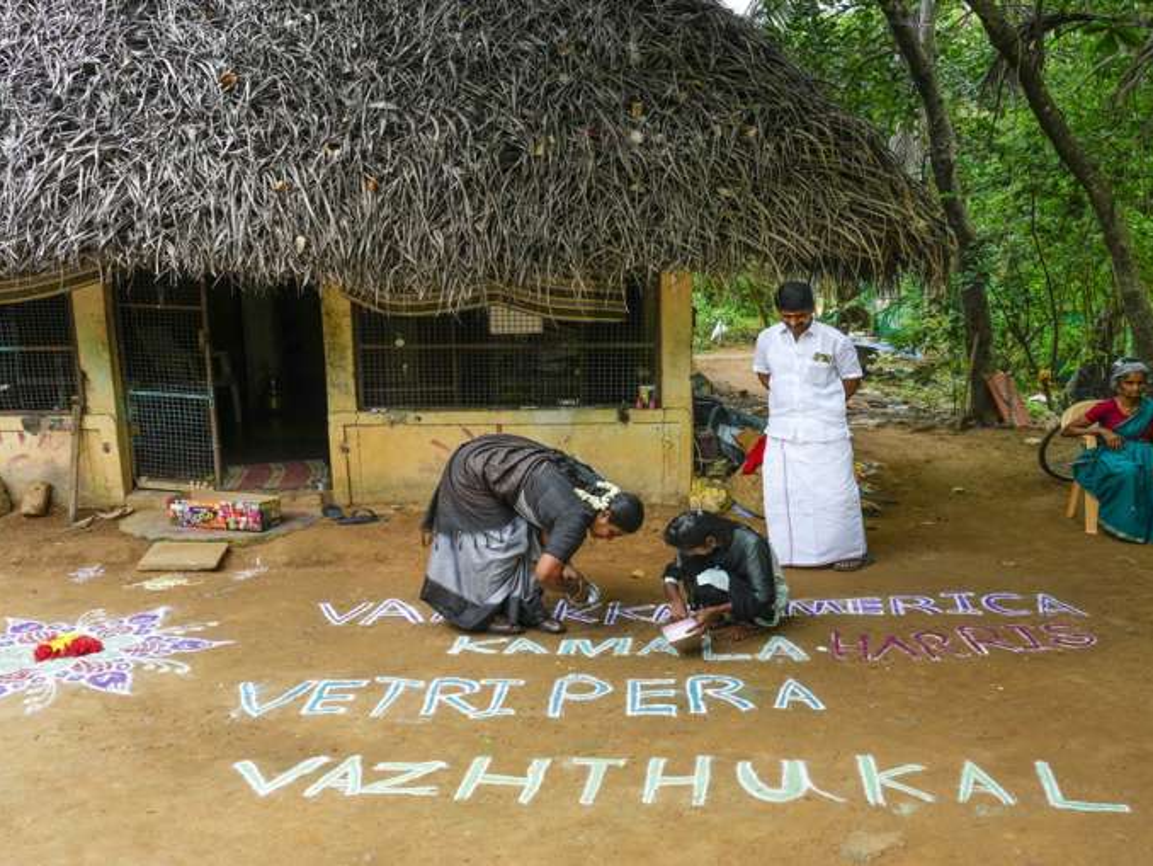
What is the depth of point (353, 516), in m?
7.367
